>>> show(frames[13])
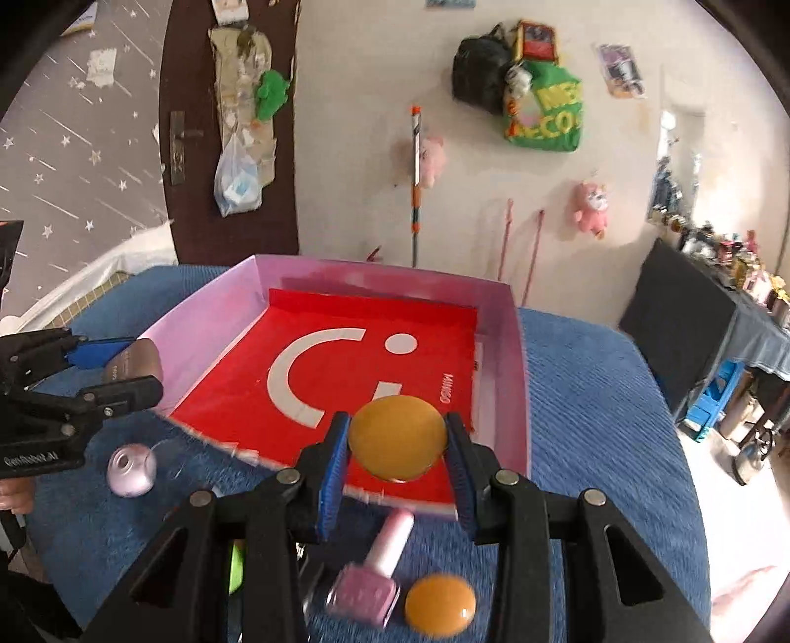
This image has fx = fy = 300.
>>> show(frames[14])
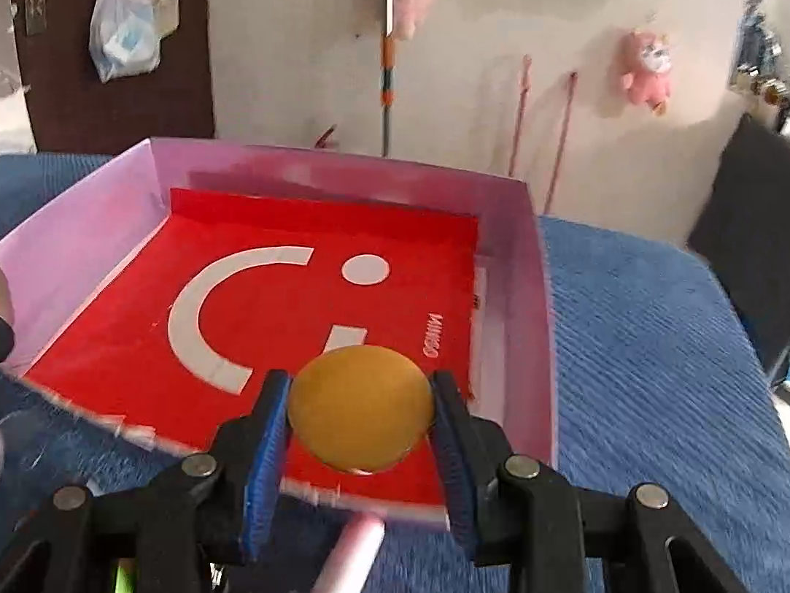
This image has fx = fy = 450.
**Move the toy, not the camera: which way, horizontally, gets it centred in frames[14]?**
Left

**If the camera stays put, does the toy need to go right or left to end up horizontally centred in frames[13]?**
Left

